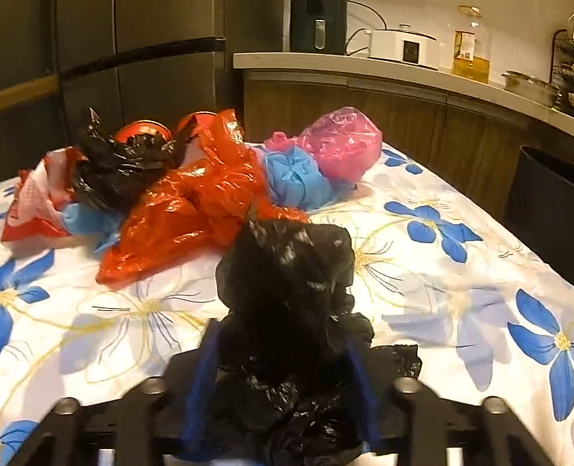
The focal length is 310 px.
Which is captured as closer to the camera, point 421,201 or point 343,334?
point 343,334

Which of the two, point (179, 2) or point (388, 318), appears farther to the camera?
point (179, 2)

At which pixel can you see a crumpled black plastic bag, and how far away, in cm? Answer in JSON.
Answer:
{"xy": [290, 306], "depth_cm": 9.1}

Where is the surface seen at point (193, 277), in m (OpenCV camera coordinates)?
(-0.059, 0.028, 0.187)

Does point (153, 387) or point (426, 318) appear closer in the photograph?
point (153, 387)

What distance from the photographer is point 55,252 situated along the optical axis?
0.197 m

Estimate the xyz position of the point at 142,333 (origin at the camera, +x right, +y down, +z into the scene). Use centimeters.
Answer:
(-7.7, 5.2, 14.5)

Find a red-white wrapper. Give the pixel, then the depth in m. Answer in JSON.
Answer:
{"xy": [32, 206], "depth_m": 0.178}

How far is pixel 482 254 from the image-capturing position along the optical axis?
23.1cm

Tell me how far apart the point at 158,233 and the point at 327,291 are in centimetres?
13.1

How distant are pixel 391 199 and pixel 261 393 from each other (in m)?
0.257

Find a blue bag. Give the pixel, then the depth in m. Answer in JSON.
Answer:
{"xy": [297, 176], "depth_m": 0.240}

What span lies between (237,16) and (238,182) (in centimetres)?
87.4

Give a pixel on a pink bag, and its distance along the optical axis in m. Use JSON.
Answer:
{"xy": [345, 141], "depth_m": 0.268}

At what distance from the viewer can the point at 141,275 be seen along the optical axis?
0.185 m

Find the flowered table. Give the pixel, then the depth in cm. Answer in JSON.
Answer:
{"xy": [482, 306], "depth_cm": 17.7}

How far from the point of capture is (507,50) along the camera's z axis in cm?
95.8

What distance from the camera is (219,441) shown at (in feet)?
0.314

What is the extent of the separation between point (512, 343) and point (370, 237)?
0.132 meters

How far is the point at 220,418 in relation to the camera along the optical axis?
0.096 metres

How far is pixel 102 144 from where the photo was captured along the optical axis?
0.172 m

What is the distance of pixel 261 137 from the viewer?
0.954 m

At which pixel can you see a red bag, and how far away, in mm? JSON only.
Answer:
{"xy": [192, 211], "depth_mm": 192}
